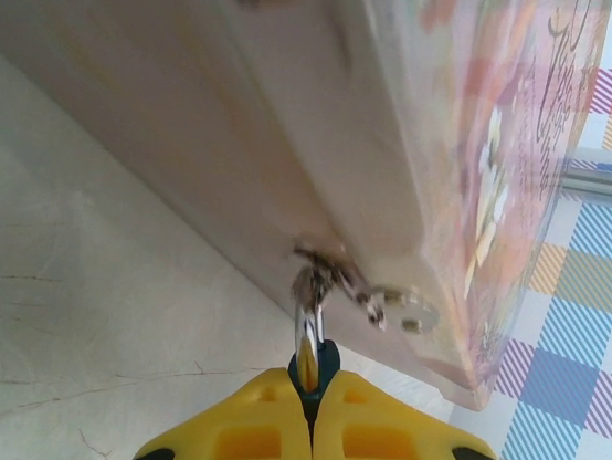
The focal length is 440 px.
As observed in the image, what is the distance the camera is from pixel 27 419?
0.108 m

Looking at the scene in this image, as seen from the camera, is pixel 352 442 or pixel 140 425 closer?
pixel 352 442

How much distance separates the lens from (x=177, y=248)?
134 mm

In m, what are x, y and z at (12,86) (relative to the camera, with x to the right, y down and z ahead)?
(-0.060, -0.029, 0.089)

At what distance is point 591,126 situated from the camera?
0.631 m

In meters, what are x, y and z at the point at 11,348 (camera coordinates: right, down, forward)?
(-0.069, 0.028, 0.101)

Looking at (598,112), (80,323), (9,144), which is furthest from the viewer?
(598,112)

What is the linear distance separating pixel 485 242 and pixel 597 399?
2.281ft

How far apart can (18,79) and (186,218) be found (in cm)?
5.5

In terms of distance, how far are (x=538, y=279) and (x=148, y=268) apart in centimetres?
73.7

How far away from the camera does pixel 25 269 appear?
0.326 feet

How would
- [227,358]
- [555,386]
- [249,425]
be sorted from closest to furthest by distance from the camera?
[249,425]
[227,358]
[555,386]

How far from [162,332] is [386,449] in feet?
0.292

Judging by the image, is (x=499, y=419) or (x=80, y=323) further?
(x=499, y=419)

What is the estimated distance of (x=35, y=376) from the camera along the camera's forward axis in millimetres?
107

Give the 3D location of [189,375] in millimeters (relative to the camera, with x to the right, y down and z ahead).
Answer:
(-41, 51, 152)

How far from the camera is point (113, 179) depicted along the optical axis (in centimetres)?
11.2

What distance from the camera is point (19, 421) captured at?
4.19 inches

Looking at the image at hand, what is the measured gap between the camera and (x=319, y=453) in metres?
0.061

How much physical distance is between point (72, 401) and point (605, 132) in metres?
0.744

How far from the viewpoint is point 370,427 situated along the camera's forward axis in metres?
0.070

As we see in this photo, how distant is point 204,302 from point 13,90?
0.085 meters

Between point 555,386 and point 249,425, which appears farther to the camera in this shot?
point 555,386
